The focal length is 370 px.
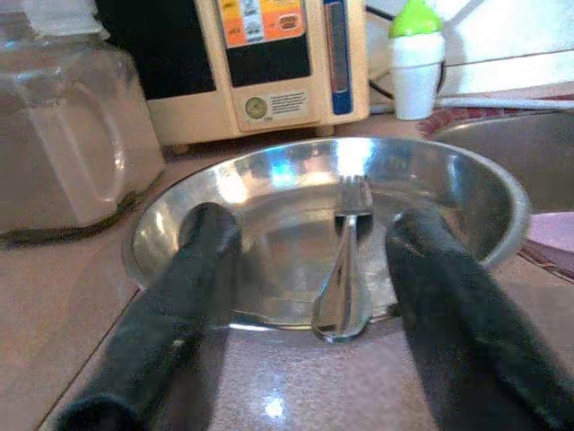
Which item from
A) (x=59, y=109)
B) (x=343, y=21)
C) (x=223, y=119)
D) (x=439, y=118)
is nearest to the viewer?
(x=59, y=109)

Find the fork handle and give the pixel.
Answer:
(343, 301)

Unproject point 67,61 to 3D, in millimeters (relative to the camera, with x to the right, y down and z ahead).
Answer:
(-128, -89, 206)

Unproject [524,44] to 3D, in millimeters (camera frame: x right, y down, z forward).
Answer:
(277, -202, 420)

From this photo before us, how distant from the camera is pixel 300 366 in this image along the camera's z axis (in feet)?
0.42

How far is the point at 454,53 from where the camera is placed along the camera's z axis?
0.43 m

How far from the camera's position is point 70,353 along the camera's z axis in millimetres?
150

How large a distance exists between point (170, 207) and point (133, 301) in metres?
0.05

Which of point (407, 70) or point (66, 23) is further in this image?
point (407, 70)

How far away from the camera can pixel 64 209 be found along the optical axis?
0.733 feet

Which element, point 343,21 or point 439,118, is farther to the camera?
point 439,118

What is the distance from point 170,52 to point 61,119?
134 mm

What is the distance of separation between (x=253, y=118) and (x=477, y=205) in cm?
21.1

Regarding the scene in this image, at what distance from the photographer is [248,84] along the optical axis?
0.31m

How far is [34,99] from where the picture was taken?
0.20m

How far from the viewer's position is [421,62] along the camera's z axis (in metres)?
0.34

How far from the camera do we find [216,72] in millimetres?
309

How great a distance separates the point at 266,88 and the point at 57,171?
0.18 m
